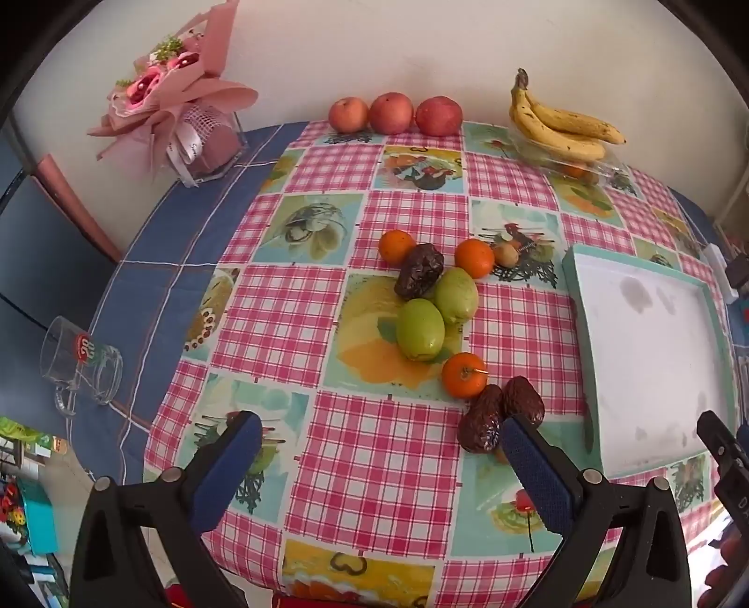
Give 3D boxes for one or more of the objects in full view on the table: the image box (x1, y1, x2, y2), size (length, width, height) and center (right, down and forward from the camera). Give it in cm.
green jujube fruit: [396, 298, 445, 362]; [4.7, 3.7, 3.2]; [3.6, 2.4, 23.1] cm
green jujube fruit: [434, 268, 479, 324]; [4.3, 3.7, 3.4]; [6.9, -0.3, 24.1] cm

